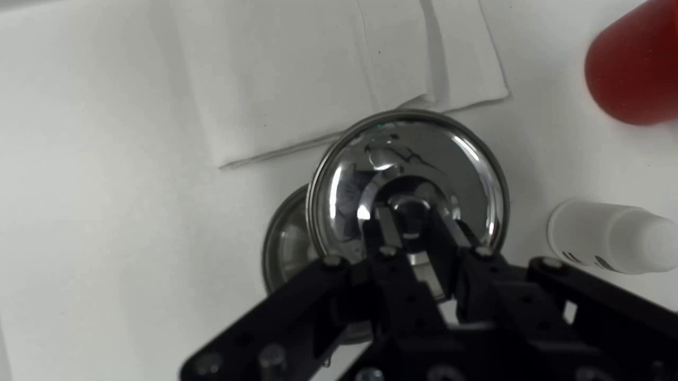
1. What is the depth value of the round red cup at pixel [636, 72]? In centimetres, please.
The camera is 23cm from the round red cup at pixel [636, 72].
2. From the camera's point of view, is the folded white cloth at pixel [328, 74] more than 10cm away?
yes
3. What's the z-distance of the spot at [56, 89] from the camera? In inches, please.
It's about 11in away.
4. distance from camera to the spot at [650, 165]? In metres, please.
0.28m from the camera.
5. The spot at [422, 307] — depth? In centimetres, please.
It's roughly 9cm from the lens.
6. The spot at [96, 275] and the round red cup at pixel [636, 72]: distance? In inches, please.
Looks like 14in.
